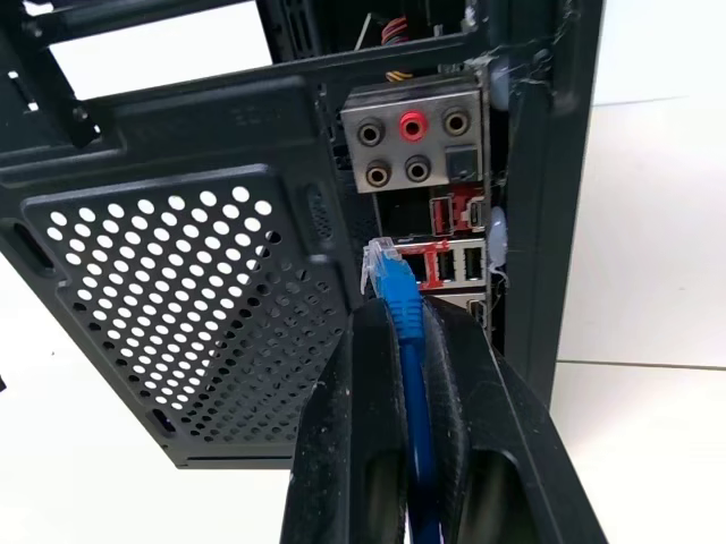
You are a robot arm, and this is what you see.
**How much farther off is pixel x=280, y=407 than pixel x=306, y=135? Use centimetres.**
Measured from the camera, pixel x=280, y=407 sits behind pixel x=306, y=135 by 7.9cm.

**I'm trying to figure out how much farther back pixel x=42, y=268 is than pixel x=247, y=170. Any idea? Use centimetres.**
The depth gap between pixel x=247, y=170 and the farther pixel x=42, y=268 is 3.0cm.

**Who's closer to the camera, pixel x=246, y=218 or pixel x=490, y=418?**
Pixel x=246, y=218 and pixel x=490, y=418 differ in depth, and the closer of them is pixel x=490, y=418.

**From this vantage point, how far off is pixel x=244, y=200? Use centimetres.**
The range from the camera to pixel x=244, y=200 is 13.4cm.

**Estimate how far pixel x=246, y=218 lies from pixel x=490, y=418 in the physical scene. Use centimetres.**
The Euclidean distance from pixel x=490, y=418 to pixel x=246, y=218 measures 10.0cm.

